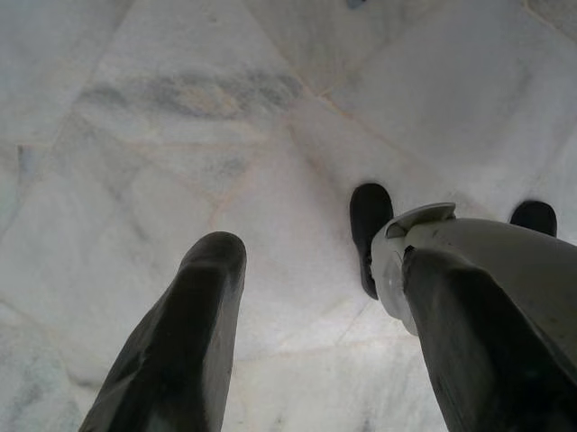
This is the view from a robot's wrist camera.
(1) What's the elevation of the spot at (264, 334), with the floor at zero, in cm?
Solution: About 0.0 cm.
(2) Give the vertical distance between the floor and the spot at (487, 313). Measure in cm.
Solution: About 56.7 cm.
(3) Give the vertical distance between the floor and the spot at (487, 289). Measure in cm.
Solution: About 56.1 cm.
